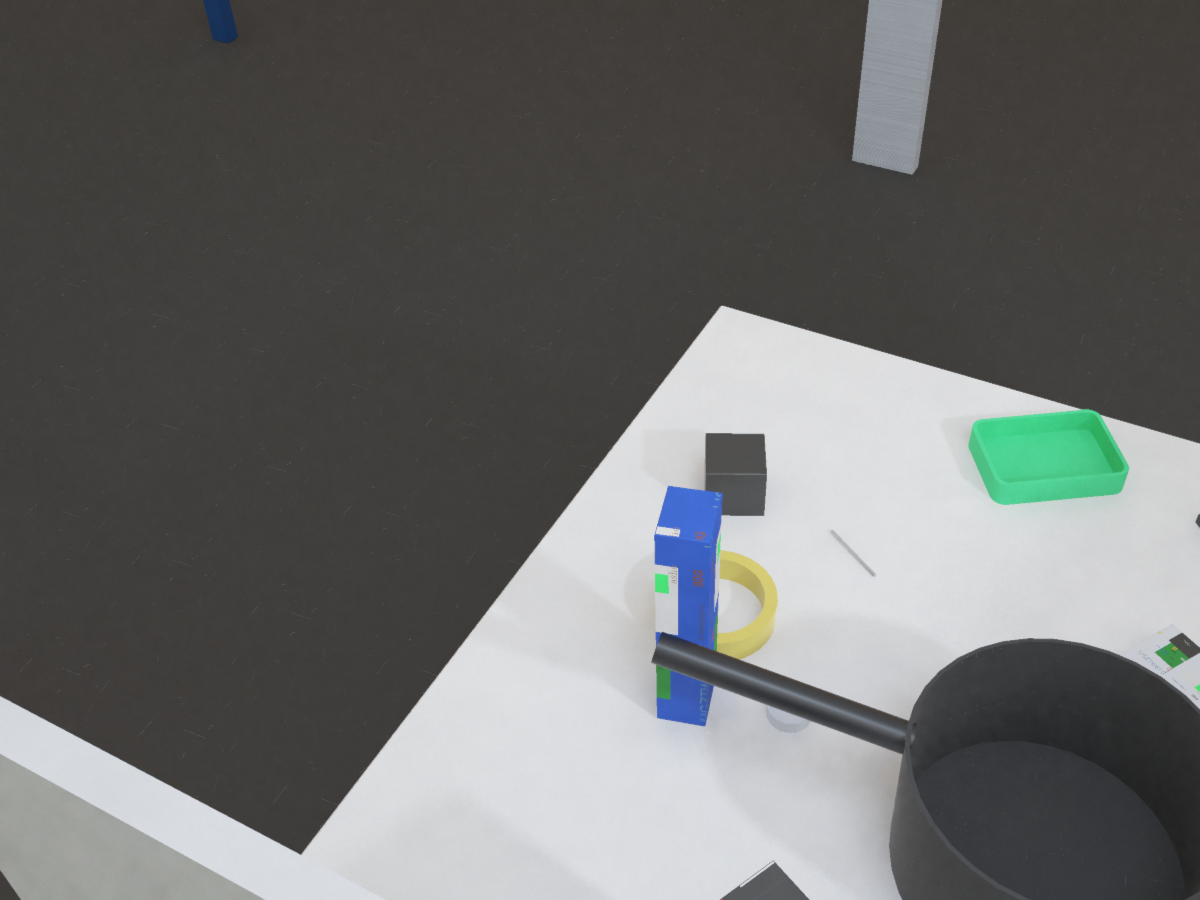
Q1. Tell which is farther away: the tray at x=1047, y=457 or the box at x=687, y=593.
A1. tray

Q2. How far off is the tray at x=1047, y=457 from the cube at x=737, y=471? Use inches. No need to be exact.
A2. 11

Q3. how far away is the cube at x=737, y=471 from the camera in this shot
Use inches. No need to be exact.
A3. 43

